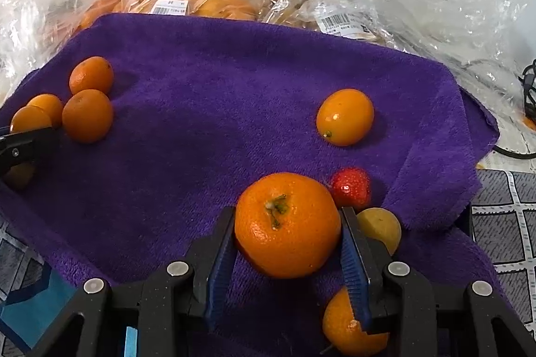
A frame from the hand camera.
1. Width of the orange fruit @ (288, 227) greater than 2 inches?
no
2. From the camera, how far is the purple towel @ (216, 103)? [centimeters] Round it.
20 centimeters
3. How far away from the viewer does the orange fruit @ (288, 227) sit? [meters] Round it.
0.09 meters
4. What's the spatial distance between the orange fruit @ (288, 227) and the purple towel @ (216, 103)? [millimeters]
127 millimeters
